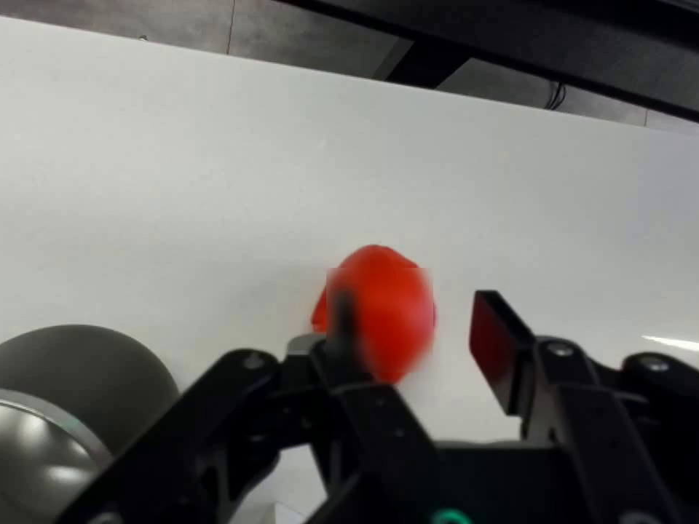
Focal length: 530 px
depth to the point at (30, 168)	0.229 m
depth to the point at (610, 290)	0.280 m
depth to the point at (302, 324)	0.254 m
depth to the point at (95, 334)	0.204 m
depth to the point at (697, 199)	0.285 m
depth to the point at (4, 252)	0.230 m
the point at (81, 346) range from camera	0.187 m
